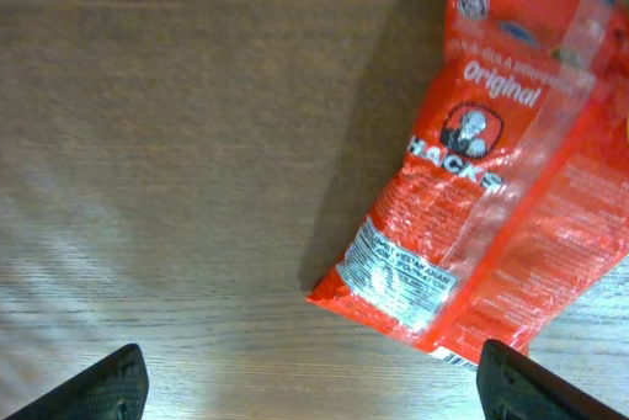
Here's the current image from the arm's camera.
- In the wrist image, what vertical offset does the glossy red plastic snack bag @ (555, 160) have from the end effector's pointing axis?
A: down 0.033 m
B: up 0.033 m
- B
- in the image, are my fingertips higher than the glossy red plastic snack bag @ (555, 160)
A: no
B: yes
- A
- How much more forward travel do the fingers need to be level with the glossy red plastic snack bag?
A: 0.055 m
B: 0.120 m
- A
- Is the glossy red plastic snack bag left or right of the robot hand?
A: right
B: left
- A
